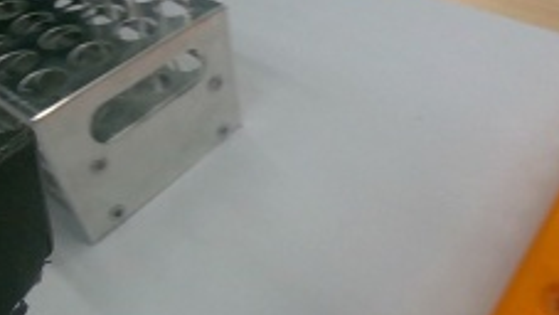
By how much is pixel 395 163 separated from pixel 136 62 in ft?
0.432

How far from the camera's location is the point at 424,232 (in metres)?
0.234

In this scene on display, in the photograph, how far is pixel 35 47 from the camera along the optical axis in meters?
0.226

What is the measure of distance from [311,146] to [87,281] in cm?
12.5

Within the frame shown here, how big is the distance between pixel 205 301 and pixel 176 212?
2.02 inches

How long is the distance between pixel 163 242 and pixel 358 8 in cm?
22.3

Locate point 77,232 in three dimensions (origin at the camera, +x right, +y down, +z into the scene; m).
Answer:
(-0.094, 0.035, 0.248)

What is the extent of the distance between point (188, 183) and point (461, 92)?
0.159 m

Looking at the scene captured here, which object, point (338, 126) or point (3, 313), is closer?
point (3, 313)

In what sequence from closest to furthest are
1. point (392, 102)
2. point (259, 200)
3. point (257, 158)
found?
point (259, 200) < point (257, 158) < point (392, 102)

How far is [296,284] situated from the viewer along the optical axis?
0.724ft

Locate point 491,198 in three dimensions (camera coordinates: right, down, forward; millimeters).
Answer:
(97, 19, 246)

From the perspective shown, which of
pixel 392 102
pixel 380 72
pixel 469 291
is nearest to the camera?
pixel 469 291

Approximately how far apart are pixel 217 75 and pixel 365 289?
12.1 cm

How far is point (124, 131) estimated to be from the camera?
0.755 feet

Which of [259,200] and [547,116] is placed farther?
[547,116]

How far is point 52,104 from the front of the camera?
0.647ft

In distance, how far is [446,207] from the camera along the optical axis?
0.798ft

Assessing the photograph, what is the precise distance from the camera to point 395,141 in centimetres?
27.7

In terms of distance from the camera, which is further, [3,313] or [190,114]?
[190,114]

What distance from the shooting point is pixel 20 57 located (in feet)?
0.735

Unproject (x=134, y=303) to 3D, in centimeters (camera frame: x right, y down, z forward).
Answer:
(-5.9, 6.0, 21.9)

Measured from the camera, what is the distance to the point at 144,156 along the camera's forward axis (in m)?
0.243
